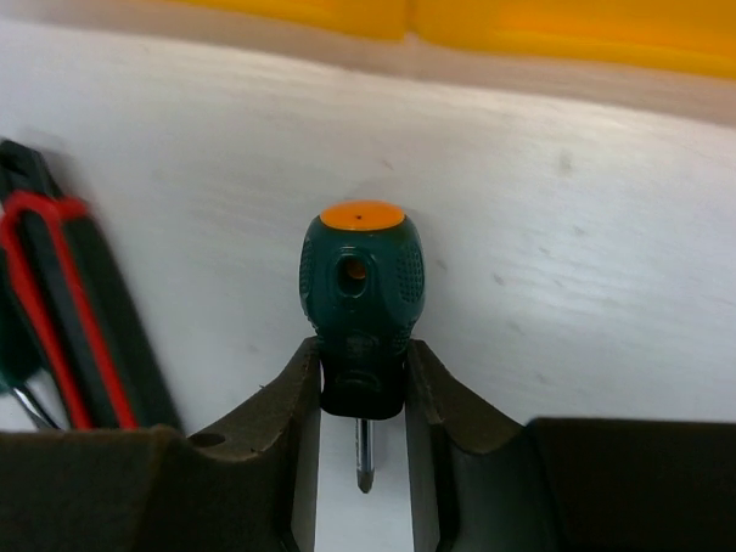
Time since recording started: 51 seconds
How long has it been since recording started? It has been 51 seconds since recording started.
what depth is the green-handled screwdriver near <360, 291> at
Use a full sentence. The distance between the camera and the green-handled screwdriver near <360, 291> comes out to 0.120 m.
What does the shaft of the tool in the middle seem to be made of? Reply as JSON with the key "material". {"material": "metal"}
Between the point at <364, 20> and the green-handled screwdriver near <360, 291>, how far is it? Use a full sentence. From the green-handled screwdriver near <360, 291> to the point at <364, 20> it is 0.061 m.
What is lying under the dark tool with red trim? The dark tool with red trim is lying on a pale, whitish surface.
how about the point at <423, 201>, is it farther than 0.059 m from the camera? yes
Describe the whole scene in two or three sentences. A stubby dark green screwdriver with an orange end cap is between two dark gripper fingers, above a pale surface. To the left are a dark tool with red trim and part of another green item with a metal shaft. Something bright yellow-orange runs along the top edge of the view.
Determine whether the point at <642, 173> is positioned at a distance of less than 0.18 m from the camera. yes
